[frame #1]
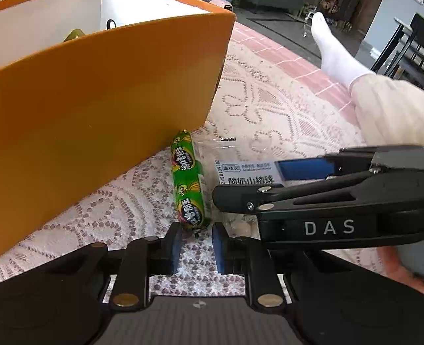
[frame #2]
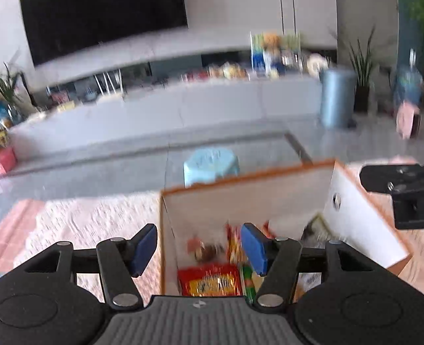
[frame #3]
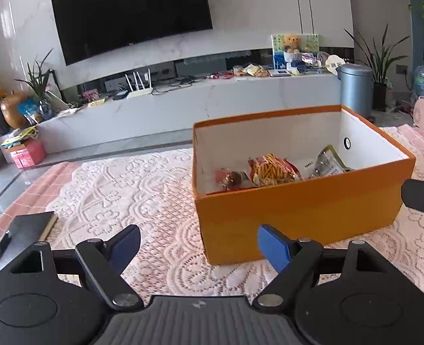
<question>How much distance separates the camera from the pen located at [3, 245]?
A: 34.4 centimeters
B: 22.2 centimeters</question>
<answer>A</answer>
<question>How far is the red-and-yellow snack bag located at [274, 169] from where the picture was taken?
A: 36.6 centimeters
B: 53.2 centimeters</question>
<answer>A</answer>
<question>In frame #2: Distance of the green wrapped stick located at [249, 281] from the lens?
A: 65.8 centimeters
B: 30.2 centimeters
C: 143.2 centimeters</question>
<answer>B</answer>
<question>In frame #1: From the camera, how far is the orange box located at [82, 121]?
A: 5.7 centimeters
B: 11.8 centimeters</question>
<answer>B</answer>
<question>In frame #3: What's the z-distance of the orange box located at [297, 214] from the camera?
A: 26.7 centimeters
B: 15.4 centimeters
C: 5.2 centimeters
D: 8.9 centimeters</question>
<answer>A</answer>
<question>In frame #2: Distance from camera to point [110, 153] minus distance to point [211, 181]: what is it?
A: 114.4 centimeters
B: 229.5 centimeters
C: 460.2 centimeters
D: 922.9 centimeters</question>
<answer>A</answer>
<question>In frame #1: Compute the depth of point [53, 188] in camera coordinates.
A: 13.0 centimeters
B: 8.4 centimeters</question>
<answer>A</answer>
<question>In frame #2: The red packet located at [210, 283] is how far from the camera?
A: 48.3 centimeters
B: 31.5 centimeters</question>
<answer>B</answer>
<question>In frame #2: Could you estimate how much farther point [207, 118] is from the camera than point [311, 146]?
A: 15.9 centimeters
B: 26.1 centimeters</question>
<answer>B</answer>
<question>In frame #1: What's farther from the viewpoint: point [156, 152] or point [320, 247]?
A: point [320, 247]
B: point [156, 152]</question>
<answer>B</answer>
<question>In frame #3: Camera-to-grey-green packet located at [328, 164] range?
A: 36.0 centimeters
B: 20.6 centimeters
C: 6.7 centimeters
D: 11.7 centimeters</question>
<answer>A</answer>
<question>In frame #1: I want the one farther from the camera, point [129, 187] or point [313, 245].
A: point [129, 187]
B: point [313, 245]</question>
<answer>A</answer>
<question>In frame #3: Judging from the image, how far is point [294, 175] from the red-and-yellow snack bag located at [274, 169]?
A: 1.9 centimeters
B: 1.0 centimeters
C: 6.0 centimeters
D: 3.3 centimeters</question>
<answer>D</answer>
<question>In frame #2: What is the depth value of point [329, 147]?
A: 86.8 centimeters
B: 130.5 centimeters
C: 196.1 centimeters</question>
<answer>B</answer>
